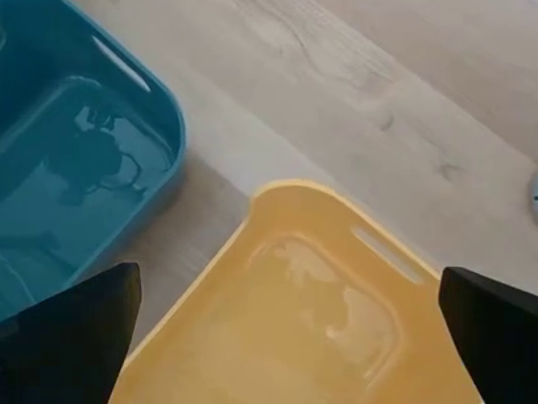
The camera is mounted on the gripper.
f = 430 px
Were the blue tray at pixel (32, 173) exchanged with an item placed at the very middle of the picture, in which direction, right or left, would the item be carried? Left
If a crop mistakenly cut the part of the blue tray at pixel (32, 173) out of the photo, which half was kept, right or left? Right
